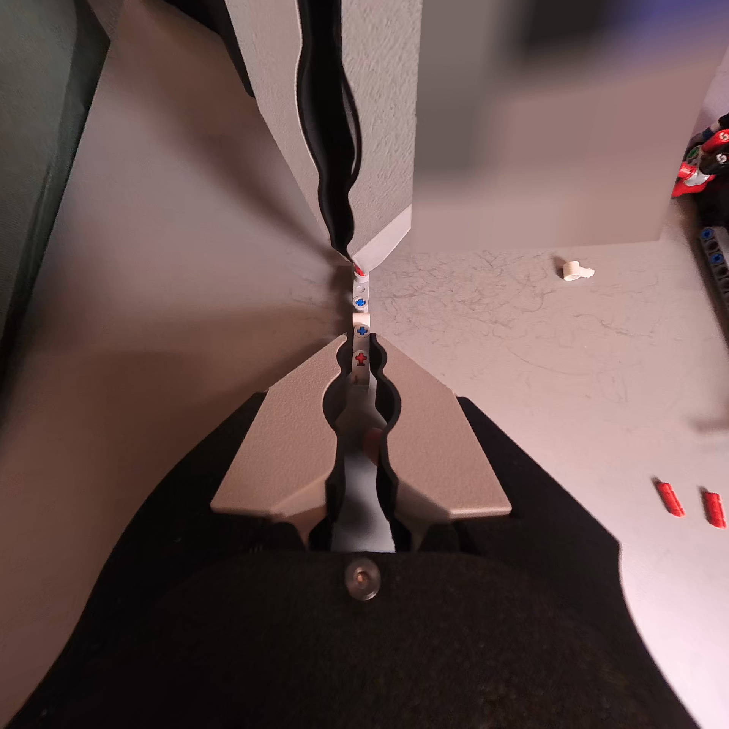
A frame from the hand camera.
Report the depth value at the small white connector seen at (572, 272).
About 0.168 m.
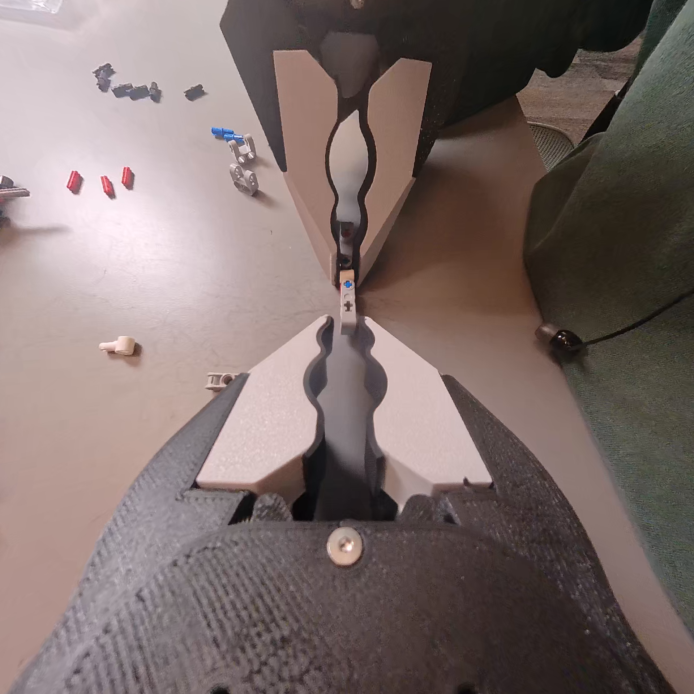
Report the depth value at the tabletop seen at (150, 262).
About 0.179 m.
